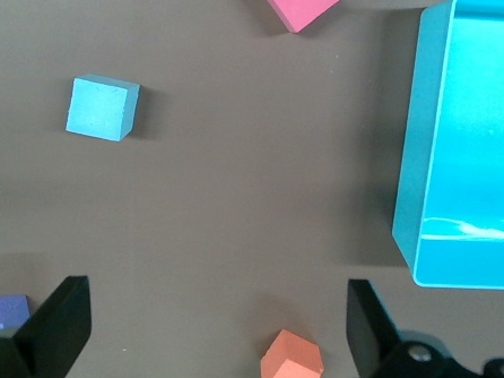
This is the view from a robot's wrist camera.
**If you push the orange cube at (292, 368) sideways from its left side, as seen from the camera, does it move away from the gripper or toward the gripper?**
Away from the gripper

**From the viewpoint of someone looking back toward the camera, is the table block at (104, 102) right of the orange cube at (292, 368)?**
Yes

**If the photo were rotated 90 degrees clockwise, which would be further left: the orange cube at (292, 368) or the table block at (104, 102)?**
The orange cube

